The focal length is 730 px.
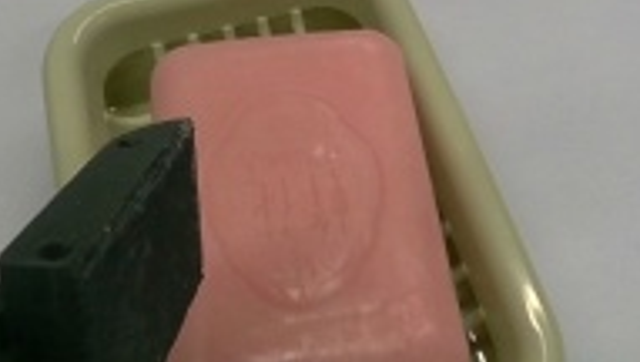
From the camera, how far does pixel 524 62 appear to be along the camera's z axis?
199mm

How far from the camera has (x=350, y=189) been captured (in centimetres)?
13.6

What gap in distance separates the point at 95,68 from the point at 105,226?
0.106 meters

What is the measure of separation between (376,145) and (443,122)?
2.2 centimetres

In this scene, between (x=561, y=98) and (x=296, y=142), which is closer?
(x=296, y=142)

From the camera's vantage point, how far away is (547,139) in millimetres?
189

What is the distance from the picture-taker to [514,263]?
0.466 feet

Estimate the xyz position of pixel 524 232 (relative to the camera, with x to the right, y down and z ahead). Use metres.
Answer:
(0.050, 0.013, 0.178)

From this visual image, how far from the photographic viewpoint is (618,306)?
16.9cm

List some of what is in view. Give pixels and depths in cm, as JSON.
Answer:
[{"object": "stamped pink rectangular soap bar", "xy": [313, 232], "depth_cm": 13.3}]

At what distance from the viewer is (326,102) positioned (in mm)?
144

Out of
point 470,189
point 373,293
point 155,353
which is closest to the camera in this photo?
point 155,353

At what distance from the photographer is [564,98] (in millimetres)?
194

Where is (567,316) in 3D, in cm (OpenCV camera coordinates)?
(5.8, 3.1, 16.9)

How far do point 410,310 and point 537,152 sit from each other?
78mm

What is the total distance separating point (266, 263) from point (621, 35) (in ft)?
0.435

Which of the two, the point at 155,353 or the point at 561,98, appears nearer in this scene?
the point at 155,353

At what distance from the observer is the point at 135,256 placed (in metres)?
0.079
